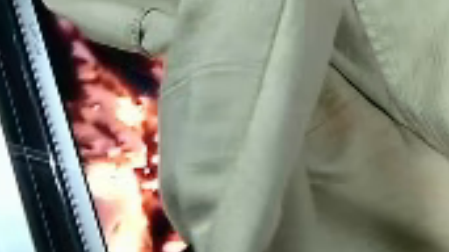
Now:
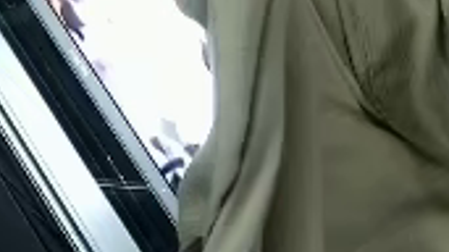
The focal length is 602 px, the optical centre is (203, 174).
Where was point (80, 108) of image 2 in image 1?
[24, 91]
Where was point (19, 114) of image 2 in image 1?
out of view
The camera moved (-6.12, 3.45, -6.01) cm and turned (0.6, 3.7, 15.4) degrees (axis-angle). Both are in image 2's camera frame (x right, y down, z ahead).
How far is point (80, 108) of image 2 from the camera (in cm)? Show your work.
Same point in image 1: (24, 91)
Lens distortion: small
With the camera's turn undone = (24, 91) rotated by (-0.6, -3.7, -15.4) degrees = (-34, 152)
Shift in x = -34 - 80 = -114 px
Pixels from centre = -34 - 203 = -237 px
Depth = (focal length × move right - pixels from centre × move ahead) / shift = (602 × (-6.12) - (-237) × (-6.01)) / (-114) = (-3684.24 - 1424.37) / (-114) = -5108.61 / (-114) = 44.8 cm
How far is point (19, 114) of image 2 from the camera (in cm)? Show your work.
Same point in image 1: out of view, so can't triangulate
Estimated depth ≈ 45.5 cm
